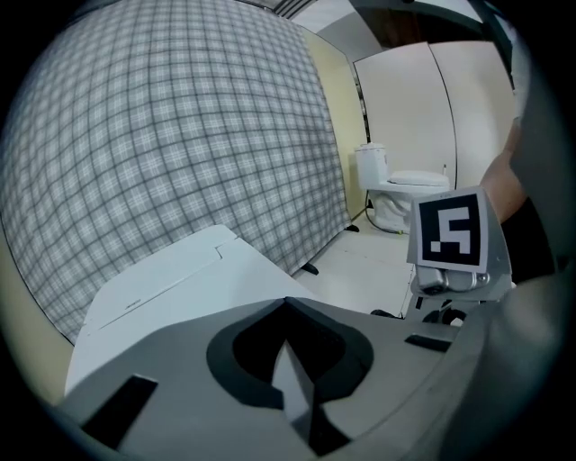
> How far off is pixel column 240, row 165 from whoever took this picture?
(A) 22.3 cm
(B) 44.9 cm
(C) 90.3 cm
B
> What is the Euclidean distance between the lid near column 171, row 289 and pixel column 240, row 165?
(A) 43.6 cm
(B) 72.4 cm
A
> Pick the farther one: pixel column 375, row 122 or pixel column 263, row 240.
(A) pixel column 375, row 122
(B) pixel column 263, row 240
A
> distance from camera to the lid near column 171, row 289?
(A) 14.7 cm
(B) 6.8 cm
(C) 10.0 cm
A
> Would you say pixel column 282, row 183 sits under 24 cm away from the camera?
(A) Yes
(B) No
B
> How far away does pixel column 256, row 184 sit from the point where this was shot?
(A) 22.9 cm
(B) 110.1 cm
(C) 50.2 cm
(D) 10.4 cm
C
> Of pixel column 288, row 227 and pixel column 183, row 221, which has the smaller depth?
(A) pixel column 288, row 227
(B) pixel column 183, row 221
B
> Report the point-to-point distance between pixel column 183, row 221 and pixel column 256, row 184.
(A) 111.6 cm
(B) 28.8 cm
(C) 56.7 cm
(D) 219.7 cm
B
